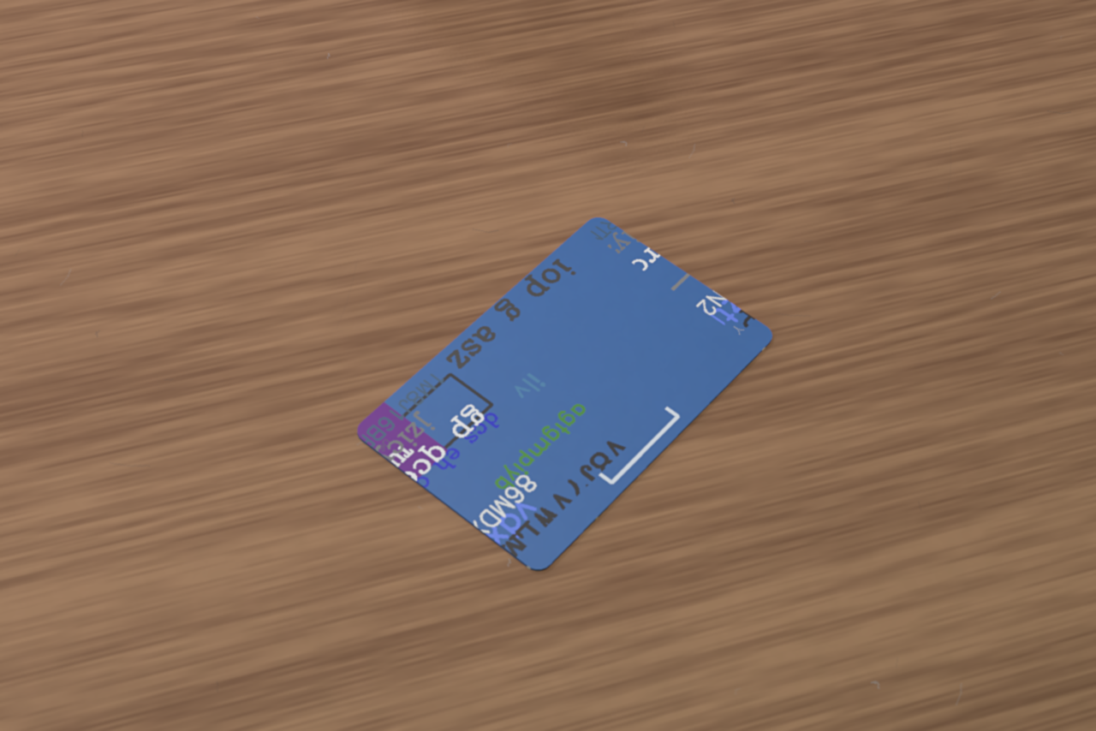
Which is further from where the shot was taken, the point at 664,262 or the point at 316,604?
the point at 664,262

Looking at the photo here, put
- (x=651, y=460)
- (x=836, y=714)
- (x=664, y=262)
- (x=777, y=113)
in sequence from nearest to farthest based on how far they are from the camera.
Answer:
(x=836, y=714) → (x=651, y=460) → (x=664, y=262) → (x=777, y=113)

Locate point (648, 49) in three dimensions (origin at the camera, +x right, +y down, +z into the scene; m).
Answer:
(0.026, -0.082, 0.486)

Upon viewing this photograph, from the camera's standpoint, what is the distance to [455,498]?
0.400m

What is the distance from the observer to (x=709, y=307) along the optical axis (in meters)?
0.435

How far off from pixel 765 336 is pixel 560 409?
0.173 feet

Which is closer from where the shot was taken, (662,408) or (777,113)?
(662,408)

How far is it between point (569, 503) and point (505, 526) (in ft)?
0.050

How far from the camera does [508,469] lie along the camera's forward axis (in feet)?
1.330

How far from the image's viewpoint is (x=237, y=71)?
1.548 ft

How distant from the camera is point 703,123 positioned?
1.547ft

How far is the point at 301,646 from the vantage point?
378 millimetres

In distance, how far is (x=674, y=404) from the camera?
41.8 cm

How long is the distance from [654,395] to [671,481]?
0.89 inches

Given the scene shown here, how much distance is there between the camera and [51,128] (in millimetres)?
456

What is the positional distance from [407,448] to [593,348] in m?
0.051

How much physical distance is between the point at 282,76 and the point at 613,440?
0.135m

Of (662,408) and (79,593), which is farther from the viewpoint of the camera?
(662,408)

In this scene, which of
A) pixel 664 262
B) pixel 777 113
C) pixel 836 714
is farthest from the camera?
pixel 777 113

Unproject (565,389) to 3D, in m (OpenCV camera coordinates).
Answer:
(0.004, 0.005, 0.419)

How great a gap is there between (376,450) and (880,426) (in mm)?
113

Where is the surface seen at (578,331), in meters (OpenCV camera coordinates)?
(0.007, -0.008, 0.429)

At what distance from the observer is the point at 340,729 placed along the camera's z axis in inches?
14.48
